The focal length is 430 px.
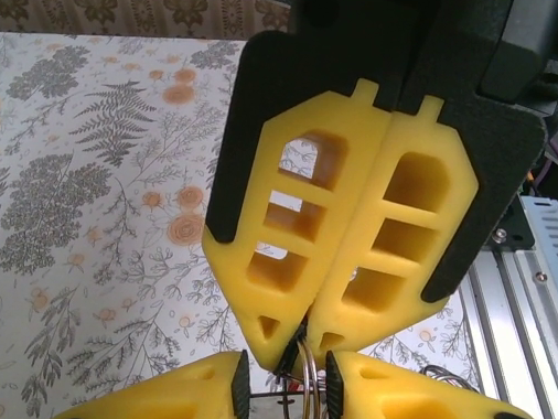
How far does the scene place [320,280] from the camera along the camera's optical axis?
8.6 centimetres

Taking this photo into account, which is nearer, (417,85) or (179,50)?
(417,85)

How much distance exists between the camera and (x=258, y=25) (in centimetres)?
67.8

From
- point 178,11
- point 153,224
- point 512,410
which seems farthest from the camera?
point 178,11

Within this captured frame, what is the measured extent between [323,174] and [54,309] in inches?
14.23

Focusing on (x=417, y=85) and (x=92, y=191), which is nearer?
(x=417, y=85)

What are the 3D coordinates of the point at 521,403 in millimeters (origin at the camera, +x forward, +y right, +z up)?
(325, 186, -149)

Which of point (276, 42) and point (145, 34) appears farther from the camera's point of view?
point (145, 34)

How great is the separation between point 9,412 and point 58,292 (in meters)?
0.100

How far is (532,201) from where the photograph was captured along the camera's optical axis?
1.477 ft

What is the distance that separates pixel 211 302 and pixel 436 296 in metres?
0.308

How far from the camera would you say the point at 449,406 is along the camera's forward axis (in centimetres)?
6.8

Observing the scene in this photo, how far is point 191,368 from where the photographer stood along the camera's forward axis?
0.267ft

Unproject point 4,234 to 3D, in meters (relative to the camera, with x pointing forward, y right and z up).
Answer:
(0.416, -0.268, -0.024)

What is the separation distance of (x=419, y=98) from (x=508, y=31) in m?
0.016

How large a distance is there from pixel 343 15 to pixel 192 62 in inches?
22.63

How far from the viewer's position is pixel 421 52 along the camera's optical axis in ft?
0.223

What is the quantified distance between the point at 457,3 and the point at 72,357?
37.0cm

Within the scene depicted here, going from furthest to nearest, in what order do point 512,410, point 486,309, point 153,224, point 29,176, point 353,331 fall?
point 29,176 > point 153,224 > point 486,309 > point 353,331 > point 512,410

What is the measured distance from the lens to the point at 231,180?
7.8cm

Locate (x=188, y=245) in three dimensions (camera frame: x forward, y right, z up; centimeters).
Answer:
(41.1, -8.7, -3.4)

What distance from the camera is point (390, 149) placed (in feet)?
0.244

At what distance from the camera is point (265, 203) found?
8.0 centimetres
